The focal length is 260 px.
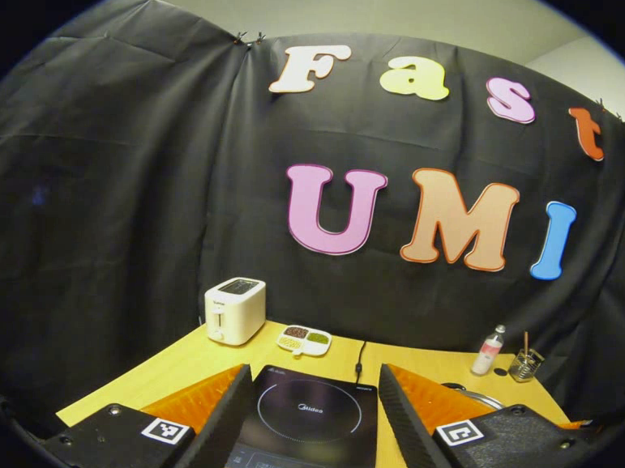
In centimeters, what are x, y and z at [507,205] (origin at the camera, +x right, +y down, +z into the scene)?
(58.5, -11.5, 62.0)

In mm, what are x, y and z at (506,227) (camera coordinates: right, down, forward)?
(587, -40, 629)

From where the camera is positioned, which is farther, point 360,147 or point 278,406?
point 360,147

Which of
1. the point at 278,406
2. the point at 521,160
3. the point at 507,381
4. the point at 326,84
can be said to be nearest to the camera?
the point at 278,406

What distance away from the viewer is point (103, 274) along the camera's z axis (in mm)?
550

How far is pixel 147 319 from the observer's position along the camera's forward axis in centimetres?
68.2

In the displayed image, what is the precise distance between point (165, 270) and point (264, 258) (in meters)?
0.342

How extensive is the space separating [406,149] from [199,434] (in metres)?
0.806

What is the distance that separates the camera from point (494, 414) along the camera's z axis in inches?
2.14

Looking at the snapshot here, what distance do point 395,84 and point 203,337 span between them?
3.529ft

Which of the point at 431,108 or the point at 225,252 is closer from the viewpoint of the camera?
the point at 431,108

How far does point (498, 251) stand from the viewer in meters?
0.643

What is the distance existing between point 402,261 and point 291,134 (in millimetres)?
575

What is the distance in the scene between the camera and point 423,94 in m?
0.669

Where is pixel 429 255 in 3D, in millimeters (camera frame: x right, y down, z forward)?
(339, 66, 696)

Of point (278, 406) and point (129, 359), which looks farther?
point (129, 359)

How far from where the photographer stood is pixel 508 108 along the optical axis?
0.571 meters

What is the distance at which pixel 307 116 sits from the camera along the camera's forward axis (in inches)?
30.63

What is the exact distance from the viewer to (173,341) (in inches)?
30.11

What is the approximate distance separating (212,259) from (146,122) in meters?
0.587

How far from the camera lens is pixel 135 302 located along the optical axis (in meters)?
0.648

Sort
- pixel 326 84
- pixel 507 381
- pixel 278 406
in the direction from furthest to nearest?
1. pixel 326 84
2. pixel 507 381
3. pixel 278 406

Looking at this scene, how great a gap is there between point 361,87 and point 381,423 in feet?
3.412
